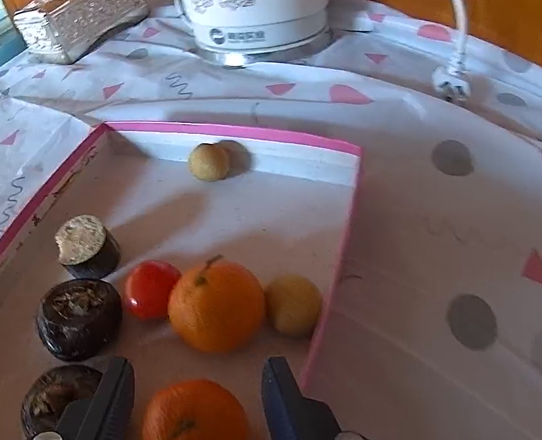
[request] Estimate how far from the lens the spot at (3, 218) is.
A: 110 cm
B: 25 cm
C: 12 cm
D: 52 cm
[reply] B
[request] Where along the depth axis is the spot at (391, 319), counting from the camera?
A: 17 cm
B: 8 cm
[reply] A
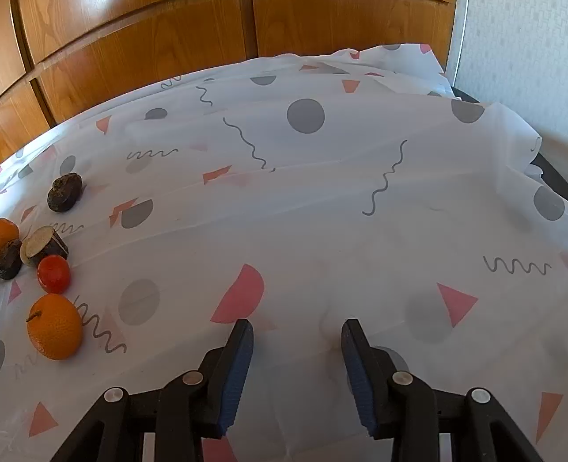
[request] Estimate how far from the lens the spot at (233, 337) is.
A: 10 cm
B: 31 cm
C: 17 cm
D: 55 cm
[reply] A
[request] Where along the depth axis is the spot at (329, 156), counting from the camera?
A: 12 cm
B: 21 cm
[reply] B
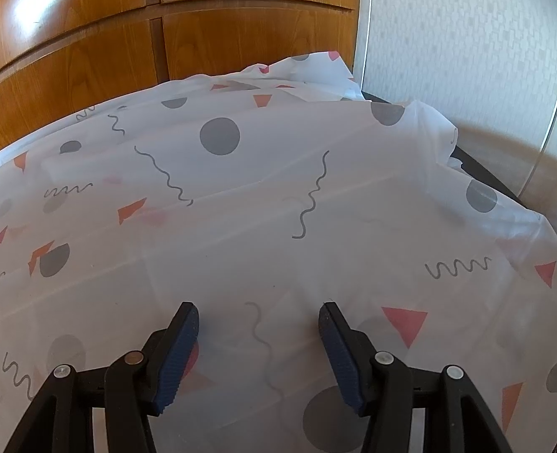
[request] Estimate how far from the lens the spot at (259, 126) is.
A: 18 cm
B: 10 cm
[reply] A
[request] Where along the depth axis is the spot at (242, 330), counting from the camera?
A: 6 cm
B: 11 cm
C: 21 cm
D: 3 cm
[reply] B
